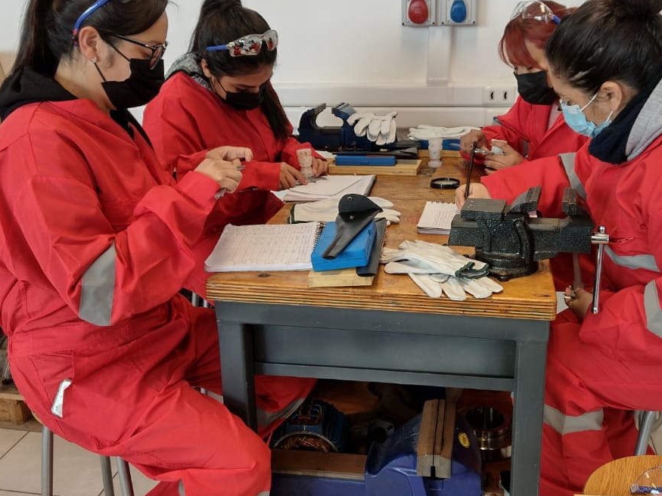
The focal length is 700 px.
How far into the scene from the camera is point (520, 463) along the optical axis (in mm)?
1350

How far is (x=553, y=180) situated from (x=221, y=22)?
1000 millimetres

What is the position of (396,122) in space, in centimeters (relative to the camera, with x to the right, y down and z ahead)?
(24, -46, 257)

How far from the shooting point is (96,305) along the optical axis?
4.11 ft

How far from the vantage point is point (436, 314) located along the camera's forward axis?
48.3 inches

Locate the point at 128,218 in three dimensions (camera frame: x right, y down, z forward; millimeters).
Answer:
(-404, -58, 1407)

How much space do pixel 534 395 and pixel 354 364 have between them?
34cm

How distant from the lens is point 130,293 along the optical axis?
1.24 meters

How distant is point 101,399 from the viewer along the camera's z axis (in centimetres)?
138

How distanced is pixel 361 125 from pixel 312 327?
1156 millimetres

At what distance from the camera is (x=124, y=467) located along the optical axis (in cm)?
149

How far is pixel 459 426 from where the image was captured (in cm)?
161

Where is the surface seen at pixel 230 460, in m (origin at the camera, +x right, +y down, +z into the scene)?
(-0.19, 0.41, 1.35)

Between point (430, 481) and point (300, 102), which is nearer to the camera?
point (430, 481)

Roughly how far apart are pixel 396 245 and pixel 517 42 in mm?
917

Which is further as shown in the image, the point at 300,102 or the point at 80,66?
the point at 300,102

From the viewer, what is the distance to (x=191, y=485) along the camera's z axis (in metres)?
1.33

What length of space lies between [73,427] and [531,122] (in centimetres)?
168

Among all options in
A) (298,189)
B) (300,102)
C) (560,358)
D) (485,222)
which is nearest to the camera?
(485,222)

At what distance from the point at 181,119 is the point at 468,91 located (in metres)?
1.22

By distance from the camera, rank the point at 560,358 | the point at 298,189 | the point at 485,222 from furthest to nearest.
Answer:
the point at 298,189
the point at 560,358
the point at 485,222

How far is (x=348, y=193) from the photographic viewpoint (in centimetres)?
187

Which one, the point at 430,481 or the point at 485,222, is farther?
the point at 430,481
